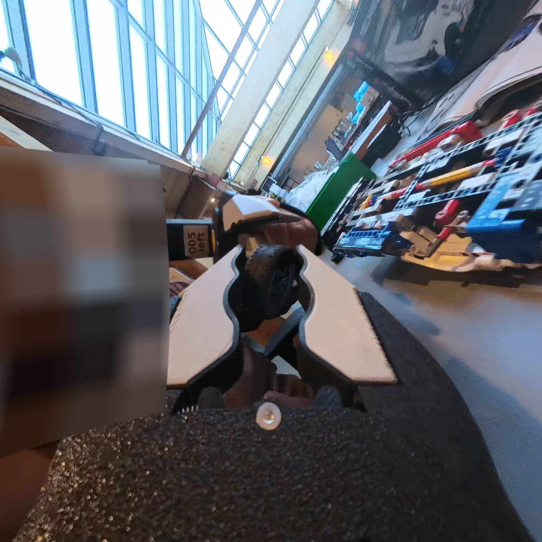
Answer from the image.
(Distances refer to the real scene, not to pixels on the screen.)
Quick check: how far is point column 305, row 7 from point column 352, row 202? 657.9 cm.
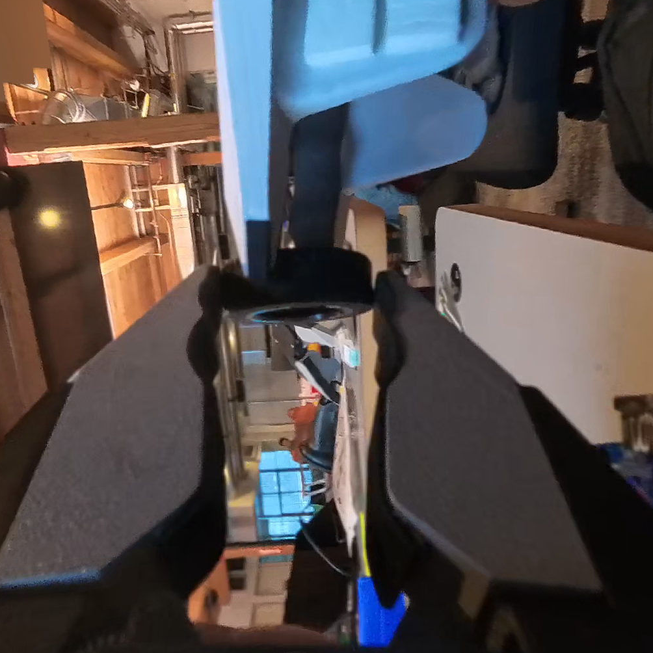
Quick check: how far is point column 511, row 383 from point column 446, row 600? 4.2 cm.
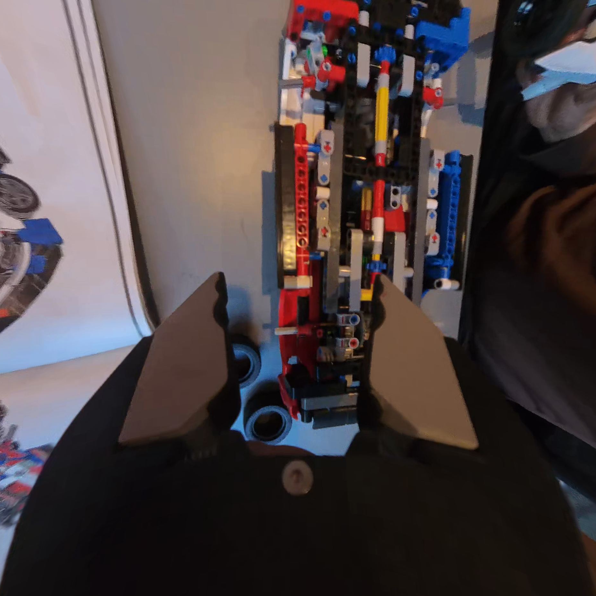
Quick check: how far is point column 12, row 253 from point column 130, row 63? 14.3 cm.
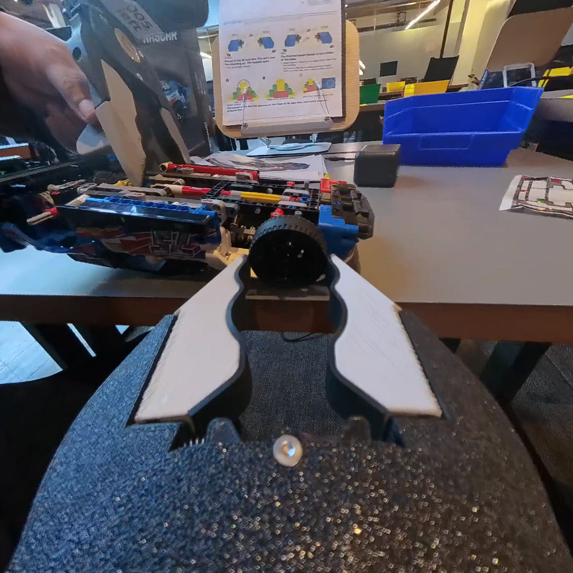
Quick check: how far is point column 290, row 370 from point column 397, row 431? 92.6 cm.
